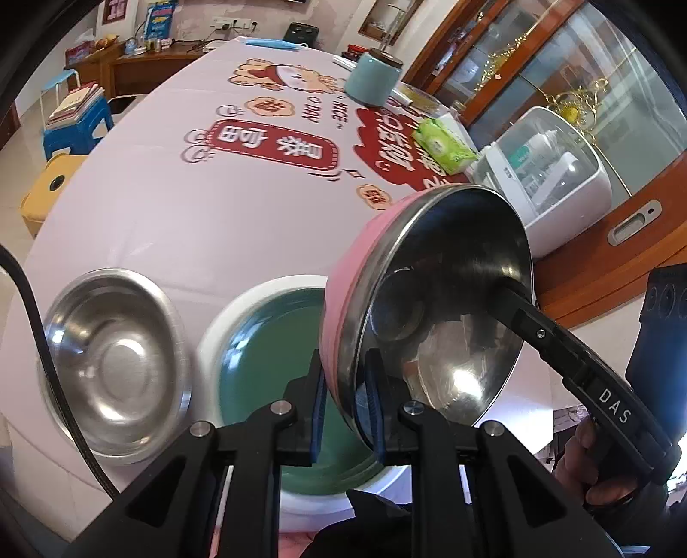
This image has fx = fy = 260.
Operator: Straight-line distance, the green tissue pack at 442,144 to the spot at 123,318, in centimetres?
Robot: It comes to 60.6 centimetres.
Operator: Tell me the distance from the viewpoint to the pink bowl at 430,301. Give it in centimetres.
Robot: About 14.5 centimetres from the camera.
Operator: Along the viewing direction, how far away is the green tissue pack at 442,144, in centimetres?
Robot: Its depth is about 47.1 centimetres.
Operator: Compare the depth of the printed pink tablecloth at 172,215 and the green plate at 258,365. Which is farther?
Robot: The printed pink tablecloth, it's more distant.
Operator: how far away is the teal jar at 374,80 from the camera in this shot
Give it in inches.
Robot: Estimated at 17.6 inches.
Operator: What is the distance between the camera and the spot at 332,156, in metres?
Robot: Roughly 0.379 metres.
